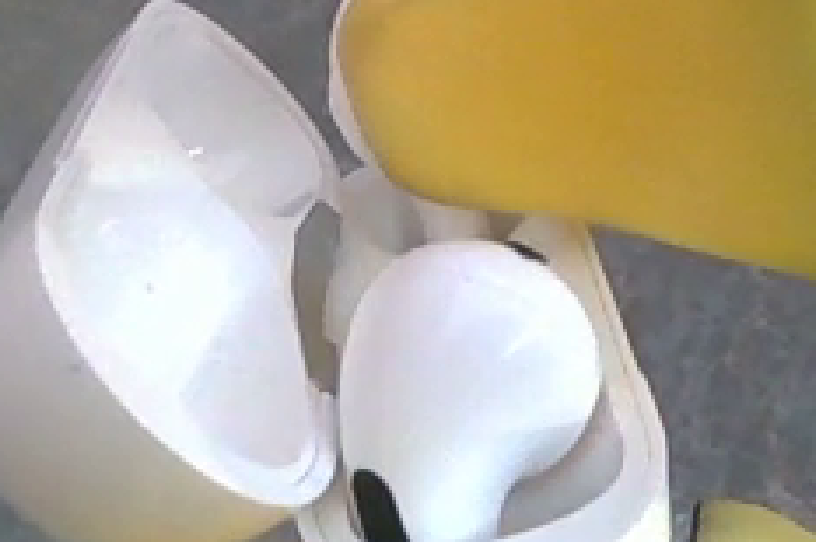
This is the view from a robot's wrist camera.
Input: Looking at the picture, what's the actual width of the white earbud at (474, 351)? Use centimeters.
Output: About 1.4 centimeters
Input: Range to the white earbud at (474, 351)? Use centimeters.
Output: About 7.5 centimeters
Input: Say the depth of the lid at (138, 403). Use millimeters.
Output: About 66 millimeters
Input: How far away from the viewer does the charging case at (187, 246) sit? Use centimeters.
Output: About 8.2 centimeters
